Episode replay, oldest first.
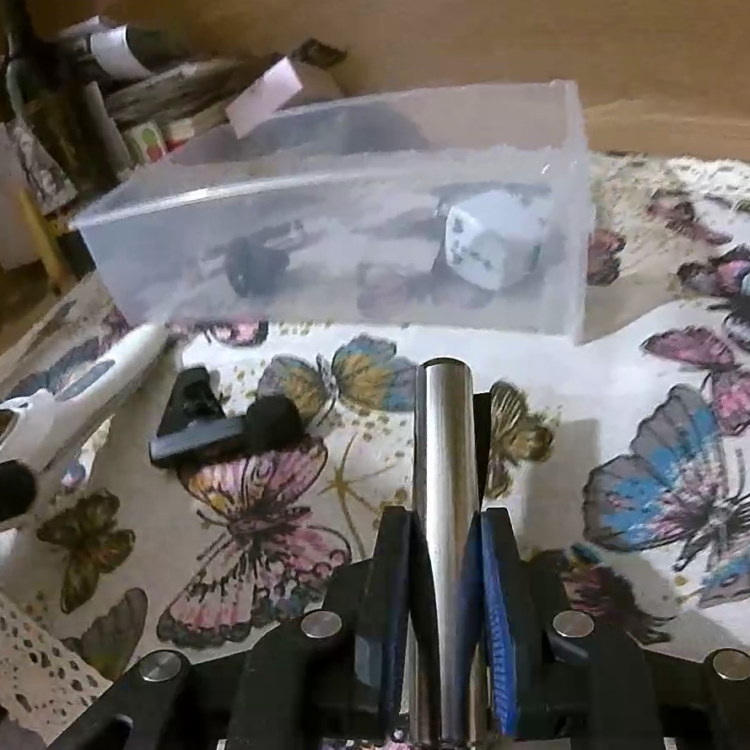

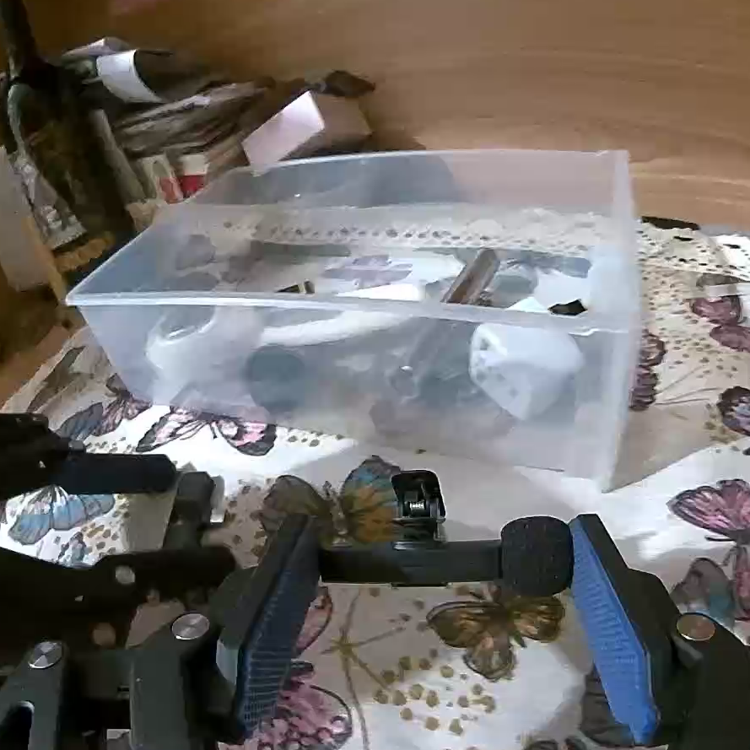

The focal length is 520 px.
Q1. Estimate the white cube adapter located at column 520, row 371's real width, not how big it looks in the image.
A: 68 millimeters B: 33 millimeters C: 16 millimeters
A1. B

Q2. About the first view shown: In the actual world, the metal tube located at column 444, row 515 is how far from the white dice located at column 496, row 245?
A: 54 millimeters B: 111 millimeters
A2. B

